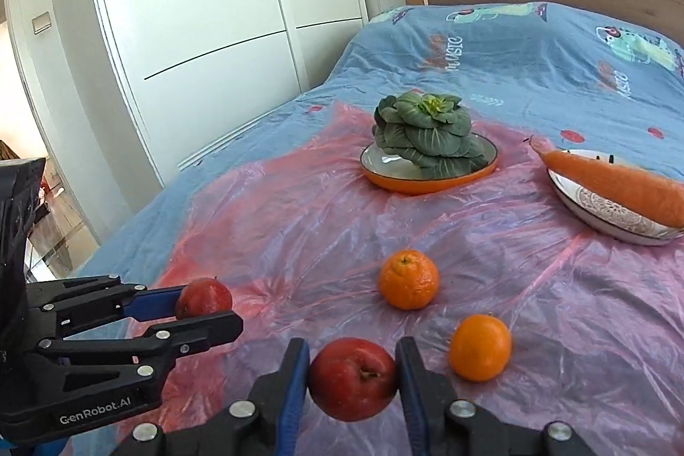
### Counting pixel columns from the left edge, does the pink plastic bag at [626, 338] come before the middle column?
No

### Swinging the camera right or left would put the pink plastic bag at [626, 338] closer to the centre of view. Which is it?
Right

